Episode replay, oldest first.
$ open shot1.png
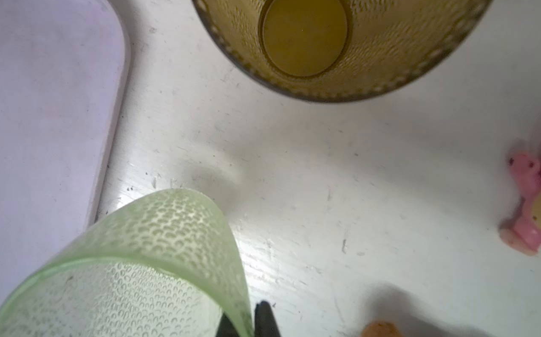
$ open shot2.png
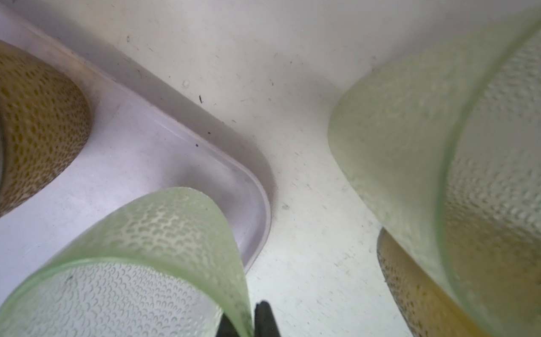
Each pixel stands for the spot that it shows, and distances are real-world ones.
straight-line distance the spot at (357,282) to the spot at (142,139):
15.8cm
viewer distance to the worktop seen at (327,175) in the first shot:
17.3cm
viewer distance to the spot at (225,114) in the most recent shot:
16.1cm
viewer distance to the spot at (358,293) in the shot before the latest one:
18.7cm
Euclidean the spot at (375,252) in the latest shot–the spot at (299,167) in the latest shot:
7.4cm
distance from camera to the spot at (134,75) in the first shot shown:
16.3cm
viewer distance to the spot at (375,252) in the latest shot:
19.3cm
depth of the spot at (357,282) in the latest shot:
19.6cm
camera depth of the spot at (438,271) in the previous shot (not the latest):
18.3cm
